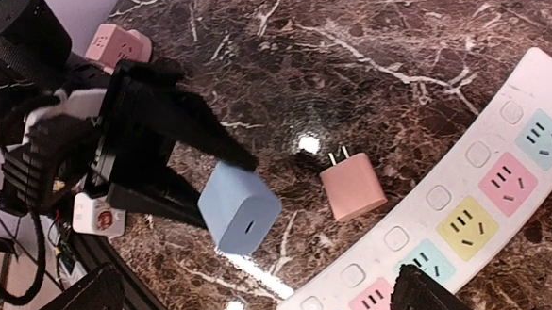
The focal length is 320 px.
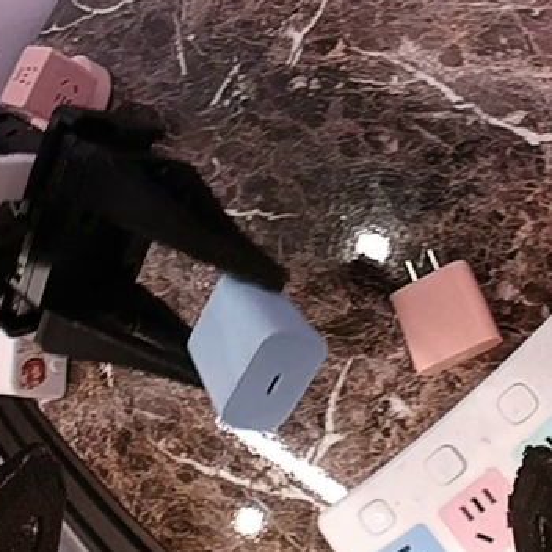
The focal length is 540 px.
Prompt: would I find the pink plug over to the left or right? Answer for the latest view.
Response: Left.

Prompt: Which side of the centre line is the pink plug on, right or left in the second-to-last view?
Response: Left.

